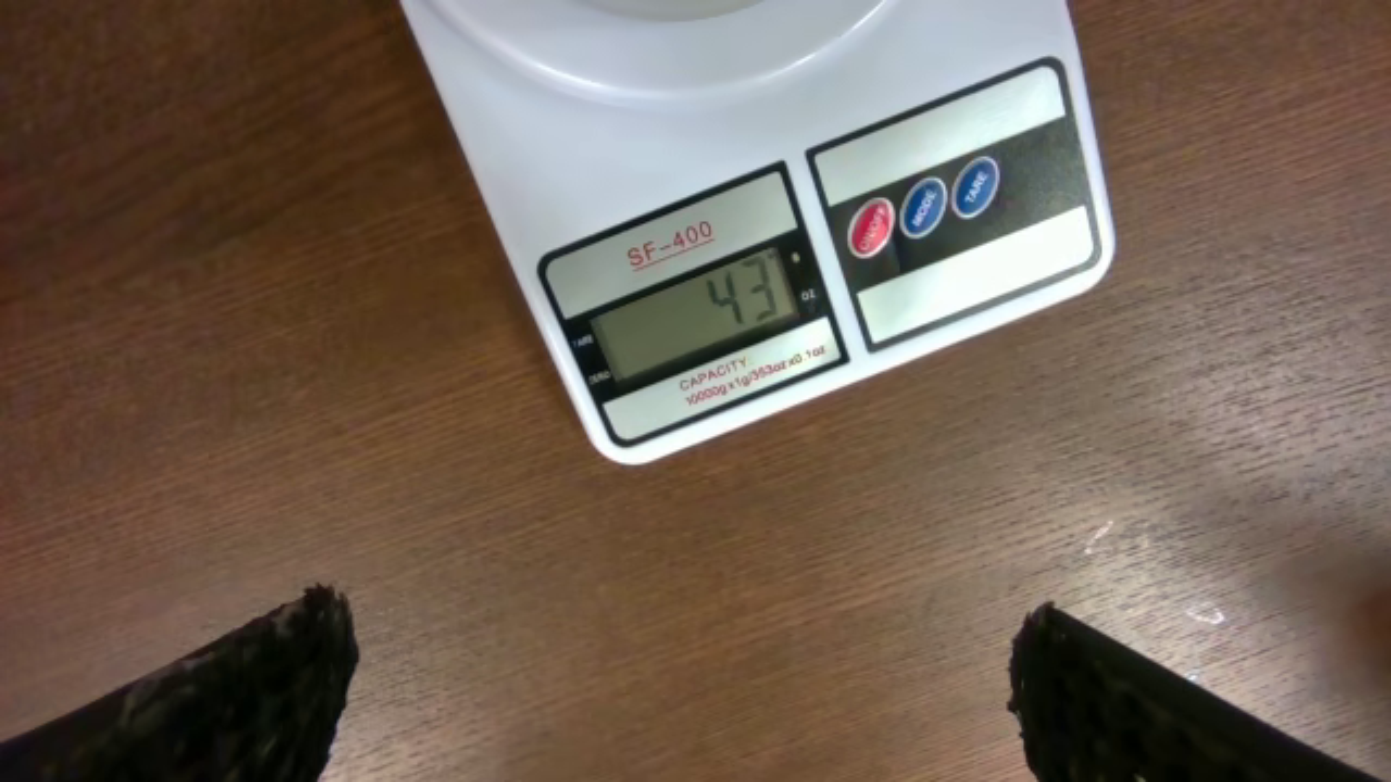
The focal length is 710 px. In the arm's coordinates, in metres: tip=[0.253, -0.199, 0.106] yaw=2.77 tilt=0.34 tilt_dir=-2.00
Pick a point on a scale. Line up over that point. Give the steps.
Scale: pixel (957, 294)
Going straight down, the gripper lands at: (684, 461)
Offset right in the image ≈ 0.073 m
Offset up in the image ≈ 0.050 m
Image right, in the arm's axes = (cos(yaw), sin(yaw)) = (cos(2.77), sin(2.77)) = (-0.932, 0.363)
Image up, in the arm's axes = (-sin(yaw), cos(yaw)) = (-0.363, -0.932)
Move = offset right × image right + offset up × image up = 0.073 × (-0.932, 0.363) + 0.050 × (-0.363, -0.932) = (-0.086, -0.020) m
New position = tip + move = (0.253, -0.199) + (-0.086, -0.020) = (0.167, -0.219) m
Distance to move = √((-0.086)² + (-0.020)²) = 0.088 m
Lined up to begin with (within 0.02 m)? 0.088 ≥ 0.02, so no
